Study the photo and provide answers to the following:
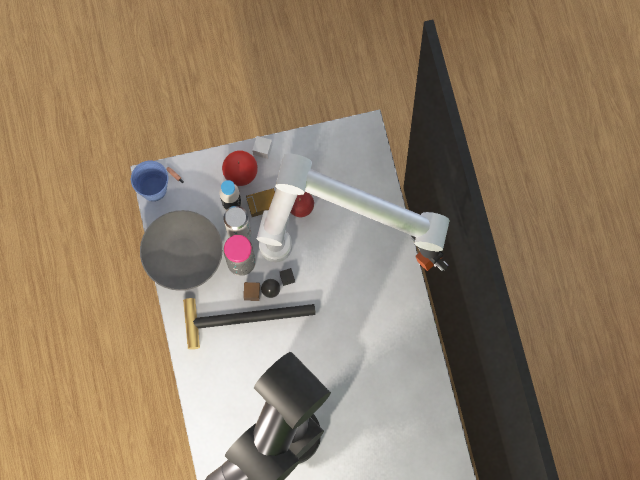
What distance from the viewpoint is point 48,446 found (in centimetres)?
409.8

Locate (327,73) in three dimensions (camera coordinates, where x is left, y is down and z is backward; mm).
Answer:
(-21, -466, -4355)

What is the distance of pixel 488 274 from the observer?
10.036 feet

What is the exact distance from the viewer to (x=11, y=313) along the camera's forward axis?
4192mm

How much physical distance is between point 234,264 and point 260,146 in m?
0.304

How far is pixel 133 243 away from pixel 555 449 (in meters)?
1.258

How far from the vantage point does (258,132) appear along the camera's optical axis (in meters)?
4.313

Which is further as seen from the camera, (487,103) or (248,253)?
(487,103)

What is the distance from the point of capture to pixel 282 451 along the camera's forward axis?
9.613ft

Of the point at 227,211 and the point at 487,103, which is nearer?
the point at 227,211

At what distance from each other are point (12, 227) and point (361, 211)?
159.1 centimetres

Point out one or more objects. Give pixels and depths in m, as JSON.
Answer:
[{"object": "hammer", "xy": [235, 318], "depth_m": 3.417}, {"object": "can", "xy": [237, 222], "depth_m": 3.360}]

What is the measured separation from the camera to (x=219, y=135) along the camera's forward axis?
431.3 cm

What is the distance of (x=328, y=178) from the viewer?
2.924 metres

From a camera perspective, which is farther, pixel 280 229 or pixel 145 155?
pixel 145 155

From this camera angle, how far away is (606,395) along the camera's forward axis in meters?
4.109

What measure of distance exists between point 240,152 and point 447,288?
2.156 ft

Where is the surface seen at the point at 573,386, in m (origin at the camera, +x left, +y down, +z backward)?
(-0.671, 0.388, -4.116)
